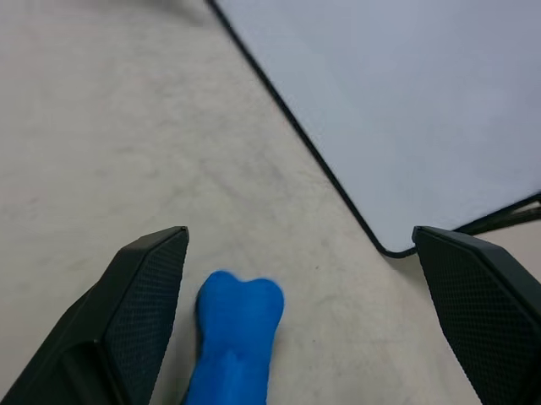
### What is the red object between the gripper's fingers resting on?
The object is blue, not red; it rests on a pale surface.

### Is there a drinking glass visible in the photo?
No, there is no drinking glass visible in the photo.

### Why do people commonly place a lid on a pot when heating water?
A lid retains heat and steam, which helps the water boil sooner.

### depth from camera for point 30,155
Answer in centimetres. Roughly is fine. Say it as you would aloud.
Thirteen centimetres

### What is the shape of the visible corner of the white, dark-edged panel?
Rounded

